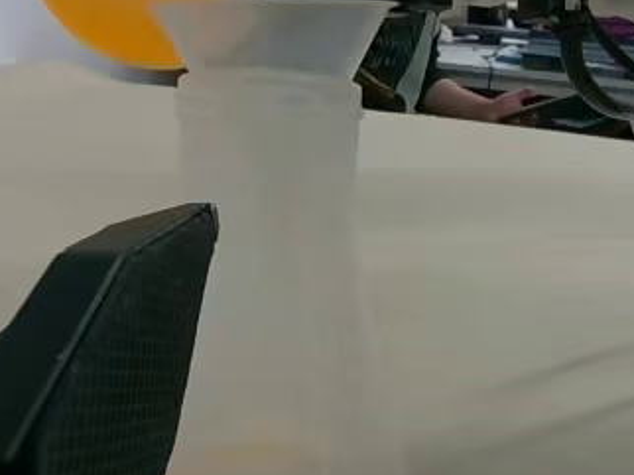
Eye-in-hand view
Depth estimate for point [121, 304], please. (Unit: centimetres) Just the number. 7.4
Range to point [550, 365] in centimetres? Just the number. 32.3
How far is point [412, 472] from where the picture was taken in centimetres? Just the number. 25.0
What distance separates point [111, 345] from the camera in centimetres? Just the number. 7.2
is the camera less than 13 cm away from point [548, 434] Nope
